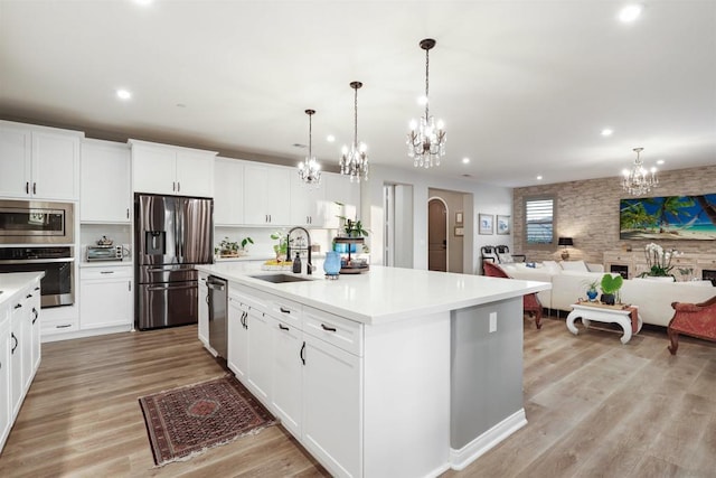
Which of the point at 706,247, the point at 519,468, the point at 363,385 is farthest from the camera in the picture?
the point at 706,247

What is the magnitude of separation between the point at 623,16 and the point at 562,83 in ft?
3.54

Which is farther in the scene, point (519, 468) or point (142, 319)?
point (142, 319)

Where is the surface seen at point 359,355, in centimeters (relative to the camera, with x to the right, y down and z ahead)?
(1, 51, 158)

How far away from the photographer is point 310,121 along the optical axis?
14.8 feet

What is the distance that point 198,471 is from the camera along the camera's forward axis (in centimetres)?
191

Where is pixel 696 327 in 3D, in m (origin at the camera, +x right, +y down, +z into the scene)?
(3.44, 0.90, 3.65)

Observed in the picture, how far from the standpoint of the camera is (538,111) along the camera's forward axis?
4.14 meters

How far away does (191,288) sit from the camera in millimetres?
4988

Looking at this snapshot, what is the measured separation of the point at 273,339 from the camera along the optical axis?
234 centimetres

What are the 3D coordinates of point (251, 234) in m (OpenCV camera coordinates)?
(-1.86, -0.08, 6.23)

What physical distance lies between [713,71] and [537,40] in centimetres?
180

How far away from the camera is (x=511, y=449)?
2127 mm

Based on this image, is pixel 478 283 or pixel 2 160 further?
pixel 2 160

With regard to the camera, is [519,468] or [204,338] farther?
[204,338]

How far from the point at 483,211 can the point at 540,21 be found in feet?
25.4

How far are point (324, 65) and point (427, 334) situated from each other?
238cm

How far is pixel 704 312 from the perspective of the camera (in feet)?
11.8

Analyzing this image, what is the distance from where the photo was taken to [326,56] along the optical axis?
2887 mm

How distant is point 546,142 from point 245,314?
508 centimetres

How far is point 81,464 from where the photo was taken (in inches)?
77.9

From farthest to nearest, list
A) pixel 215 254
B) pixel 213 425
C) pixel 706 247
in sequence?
1. pixel 706 247
2. pixel 215 254
3. pixel 213 425

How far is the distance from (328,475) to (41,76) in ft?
13.3
